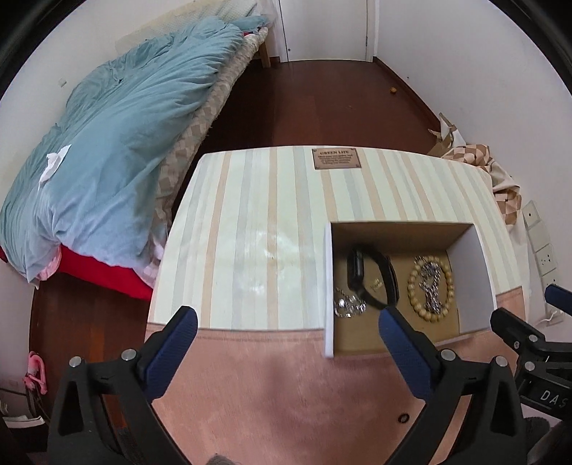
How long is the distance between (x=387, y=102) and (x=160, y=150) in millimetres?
1457

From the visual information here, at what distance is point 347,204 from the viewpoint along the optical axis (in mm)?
293

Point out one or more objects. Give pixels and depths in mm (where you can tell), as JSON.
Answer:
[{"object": "open white cardboard box", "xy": [480, 247]}, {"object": "wooden bead bracelet", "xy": [412, 287]}, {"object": "silver chain", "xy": [431, 287]}, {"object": "blue duvet", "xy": [115, 142], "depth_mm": 250}, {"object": "black smartwatch", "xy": [372, 280], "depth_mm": 237}]

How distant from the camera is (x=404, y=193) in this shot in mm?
293

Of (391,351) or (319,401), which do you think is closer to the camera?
(391,351)

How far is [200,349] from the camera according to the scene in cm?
22.0

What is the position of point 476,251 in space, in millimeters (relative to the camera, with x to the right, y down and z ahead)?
(211, 18, 177)

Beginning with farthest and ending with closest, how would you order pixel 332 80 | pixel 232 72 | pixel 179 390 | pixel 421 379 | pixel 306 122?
pixel 332 80 > pixel 306 122 > pixel 232 72 > pixel 179 390 > pixel 421 379

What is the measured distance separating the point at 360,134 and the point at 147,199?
105.8 cm

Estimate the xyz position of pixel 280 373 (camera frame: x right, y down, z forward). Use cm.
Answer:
(-0.6, 14.9, 20.1)

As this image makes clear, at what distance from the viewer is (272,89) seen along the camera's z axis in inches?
55.08

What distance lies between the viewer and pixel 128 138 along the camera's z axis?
0.868 ft

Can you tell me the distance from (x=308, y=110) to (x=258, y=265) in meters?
1.22

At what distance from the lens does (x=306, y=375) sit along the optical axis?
0.20 m

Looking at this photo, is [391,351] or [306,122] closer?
[391,351]

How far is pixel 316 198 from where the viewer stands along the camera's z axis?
0.999 ft

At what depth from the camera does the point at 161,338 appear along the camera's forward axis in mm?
75

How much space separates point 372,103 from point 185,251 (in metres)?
1.44
